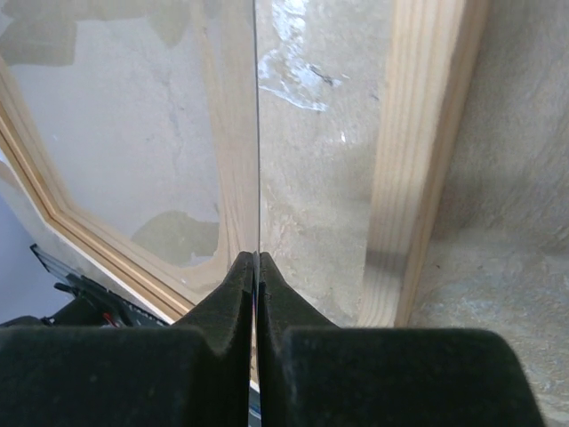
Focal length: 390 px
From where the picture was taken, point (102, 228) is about 37.9 centimeters away.
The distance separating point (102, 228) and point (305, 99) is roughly 31.3 centimeters.
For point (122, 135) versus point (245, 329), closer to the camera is point (245, 329).
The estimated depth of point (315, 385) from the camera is 3.1 centimeters.
